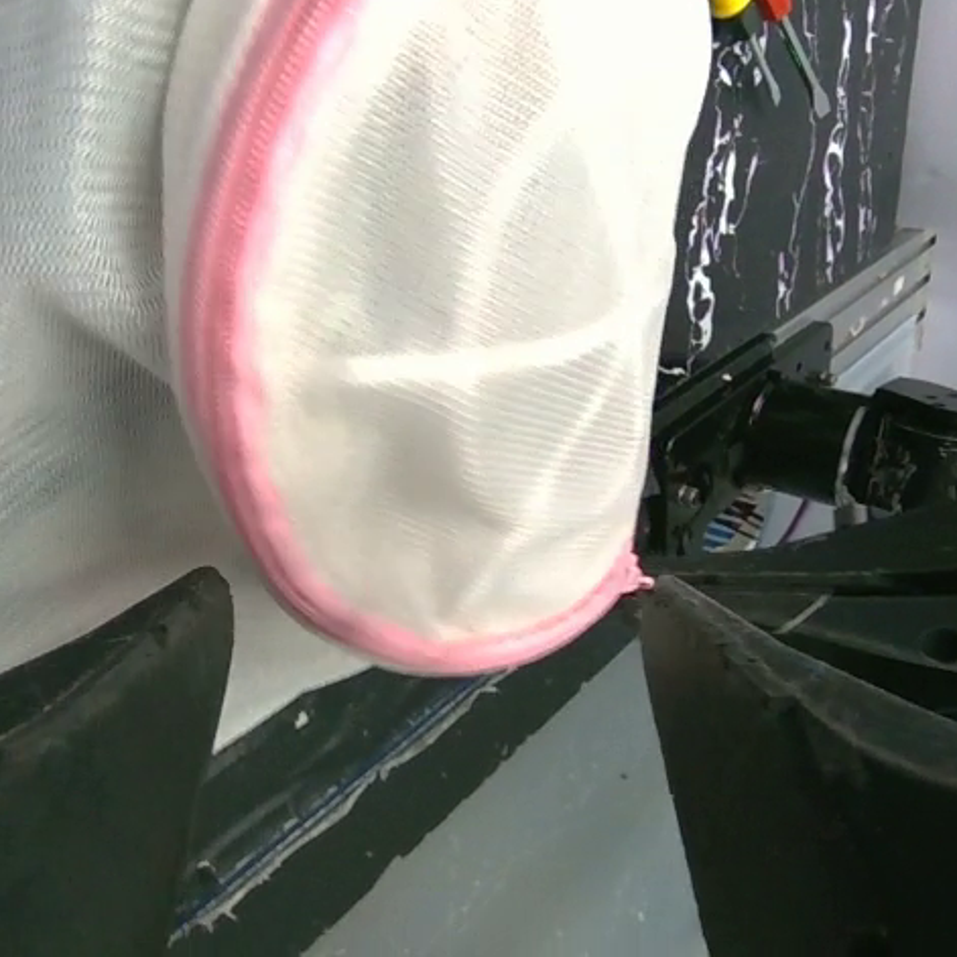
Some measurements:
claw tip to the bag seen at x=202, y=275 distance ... 0.06 metres.
